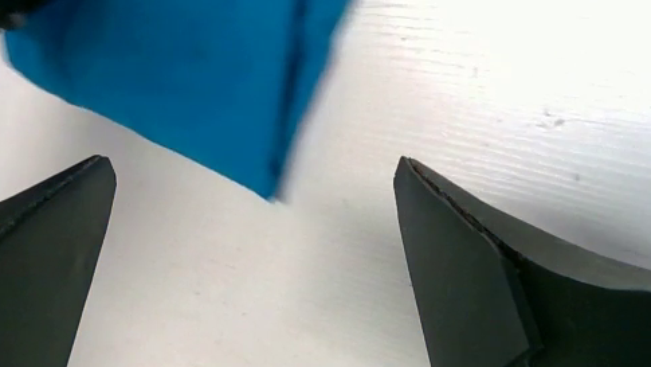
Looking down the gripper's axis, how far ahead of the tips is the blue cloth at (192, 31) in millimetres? 151 millimetres
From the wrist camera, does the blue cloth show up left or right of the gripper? left
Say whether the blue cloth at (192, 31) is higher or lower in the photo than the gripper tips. higher
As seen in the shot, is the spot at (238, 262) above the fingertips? no
